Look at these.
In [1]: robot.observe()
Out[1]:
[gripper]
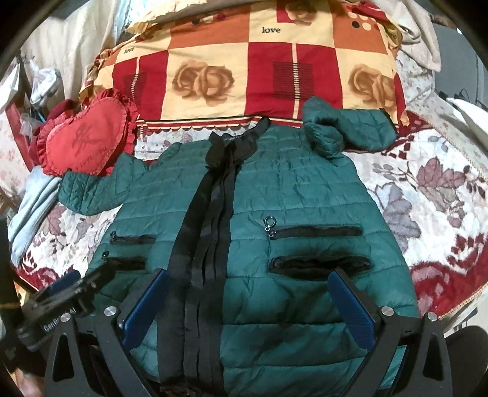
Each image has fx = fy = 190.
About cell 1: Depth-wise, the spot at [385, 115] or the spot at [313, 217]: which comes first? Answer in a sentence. That's the spot at [313, 217].
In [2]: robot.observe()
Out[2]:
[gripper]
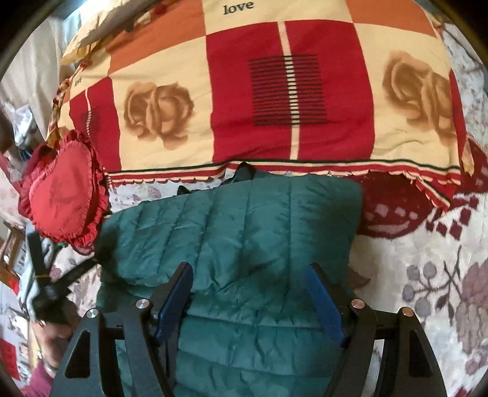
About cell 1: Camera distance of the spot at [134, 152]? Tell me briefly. About 53.9 cm from the camera.
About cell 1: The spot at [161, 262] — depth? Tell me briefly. About 20.9 cm.
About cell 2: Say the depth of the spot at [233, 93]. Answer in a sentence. The spot at [233, 93] sits about 26.7 cm away.
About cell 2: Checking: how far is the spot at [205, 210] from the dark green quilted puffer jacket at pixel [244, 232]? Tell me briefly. roughly 6.6 cm
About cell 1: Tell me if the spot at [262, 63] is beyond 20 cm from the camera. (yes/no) Yes.
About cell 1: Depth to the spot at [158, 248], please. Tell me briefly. Around 22.7 cm.
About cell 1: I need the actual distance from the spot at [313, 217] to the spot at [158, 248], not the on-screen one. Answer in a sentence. The distance is about 20.3 cm.
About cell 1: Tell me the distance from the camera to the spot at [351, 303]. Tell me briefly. Close to 7.5 cm.
